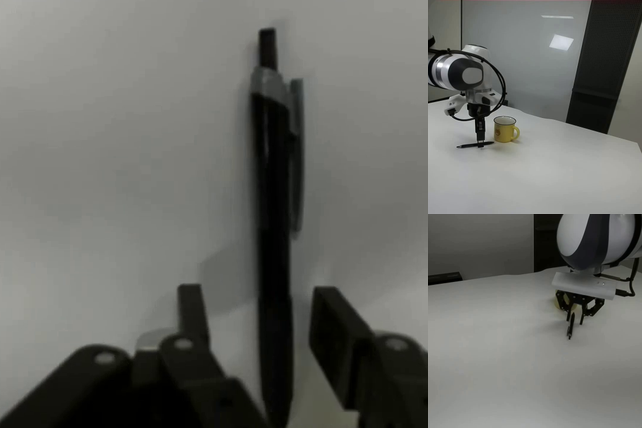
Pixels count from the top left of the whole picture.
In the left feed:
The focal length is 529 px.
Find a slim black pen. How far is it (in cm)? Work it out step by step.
Location: (274, 248)
Edge pixels: (274, 28), (287, 424)
Apparent size = √((287 - 274)² + (424 - 28)²) = 396 px
Real size ≈ 13.5 cm
Distance from the camera = focal length · real size / apparent size = 529 · 13.5 / 396 = 18.0 cm
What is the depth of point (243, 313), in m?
0.182
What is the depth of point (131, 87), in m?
0.153
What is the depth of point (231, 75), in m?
0.153
